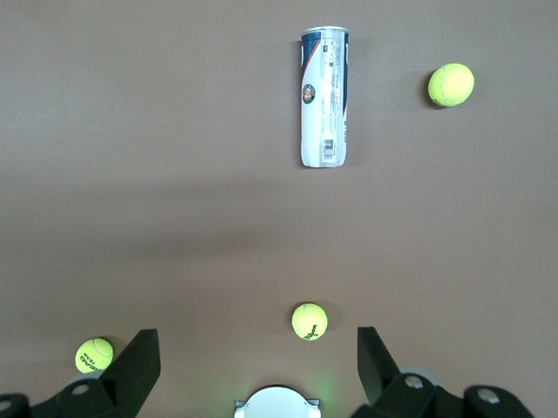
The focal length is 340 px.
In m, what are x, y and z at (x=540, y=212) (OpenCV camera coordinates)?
(0.485, 0.005, 0.623)

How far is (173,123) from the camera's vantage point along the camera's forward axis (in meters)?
0.598

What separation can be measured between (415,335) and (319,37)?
1.955 feet

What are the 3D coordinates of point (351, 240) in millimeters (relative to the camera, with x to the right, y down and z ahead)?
(135, 58, 646)

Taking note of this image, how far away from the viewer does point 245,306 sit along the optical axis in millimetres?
684

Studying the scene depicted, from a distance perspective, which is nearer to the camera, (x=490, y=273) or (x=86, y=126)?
(x=86, y=126)

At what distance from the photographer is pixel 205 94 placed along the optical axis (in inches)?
23.05

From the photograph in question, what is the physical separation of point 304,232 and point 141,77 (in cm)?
40.1

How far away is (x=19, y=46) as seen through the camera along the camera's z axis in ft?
1.873

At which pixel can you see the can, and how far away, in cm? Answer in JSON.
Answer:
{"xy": [325, 95], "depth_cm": 52.5}

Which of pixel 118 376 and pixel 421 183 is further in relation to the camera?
pixel 421 183

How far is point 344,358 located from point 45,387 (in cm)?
66.5

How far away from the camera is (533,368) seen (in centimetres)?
70.5

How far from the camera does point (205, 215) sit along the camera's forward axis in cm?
63.9

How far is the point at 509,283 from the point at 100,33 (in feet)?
2.890

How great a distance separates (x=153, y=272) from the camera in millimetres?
670

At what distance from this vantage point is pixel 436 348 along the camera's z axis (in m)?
0.699

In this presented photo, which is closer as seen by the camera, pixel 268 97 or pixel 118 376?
pixel 118 376
